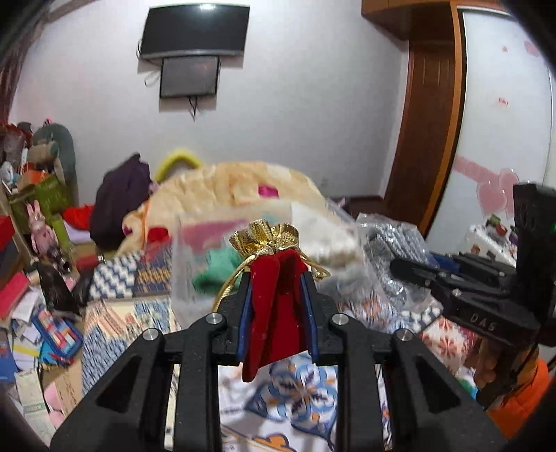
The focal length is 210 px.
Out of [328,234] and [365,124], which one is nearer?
[328,234]

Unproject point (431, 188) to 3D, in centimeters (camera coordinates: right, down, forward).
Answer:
(149.1, -34.9, 168.0)

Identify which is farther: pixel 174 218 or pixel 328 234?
pixel 174 218

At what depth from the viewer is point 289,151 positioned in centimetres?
171.0

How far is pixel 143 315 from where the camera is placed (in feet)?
0.706

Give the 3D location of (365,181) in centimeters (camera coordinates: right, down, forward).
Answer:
(97.7, -48.2, 222.1)

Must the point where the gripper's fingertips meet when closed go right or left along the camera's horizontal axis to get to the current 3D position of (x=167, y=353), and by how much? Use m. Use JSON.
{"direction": "left", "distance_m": 0.042}

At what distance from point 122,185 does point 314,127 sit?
1.518 m

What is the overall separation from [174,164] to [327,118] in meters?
1.314

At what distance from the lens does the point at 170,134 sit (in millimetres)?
1283

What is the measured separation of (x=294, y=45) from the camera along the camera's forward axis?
122.6 cm

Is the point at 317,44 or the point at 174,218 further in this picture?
the point at 317,44

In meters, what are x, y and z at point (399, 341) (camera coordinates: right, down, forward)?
(0.044, 0.042, 0.060)

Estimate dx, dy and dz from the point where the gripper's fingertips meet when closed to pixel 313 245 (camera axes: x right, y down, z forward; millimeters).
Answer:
(44, -9, 132)

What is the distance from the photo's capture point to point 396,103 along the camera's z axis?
1.827 metres

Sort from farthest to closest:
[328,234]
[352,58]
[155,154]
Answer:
[352,58], [155,154], [328,234]

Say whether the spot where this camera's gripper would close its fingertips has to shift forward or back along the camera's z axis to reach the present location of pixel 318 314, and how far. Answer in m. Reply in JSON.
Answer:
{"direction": "back", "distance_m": 0.048}

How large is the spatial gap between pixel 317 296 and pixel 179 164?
5.187ft

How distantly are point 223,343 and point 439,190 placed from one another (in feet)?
4.900

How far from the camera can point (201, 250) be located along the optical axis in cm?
32.2

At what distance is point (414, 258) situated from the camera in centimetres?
16.0

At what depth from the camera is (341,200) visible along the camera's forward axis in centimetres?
166.4

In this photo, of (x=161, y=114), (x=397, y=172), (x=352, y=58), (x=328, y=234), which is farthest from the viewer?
(x=397, y=172)

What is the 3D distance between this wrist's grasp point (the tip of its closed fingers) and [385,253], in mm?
97

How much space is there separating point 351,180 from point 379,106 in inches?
34.40

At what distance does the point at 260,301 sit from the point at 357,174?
2.262 metres

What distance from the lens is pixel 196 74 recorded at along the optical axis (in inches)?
42.20
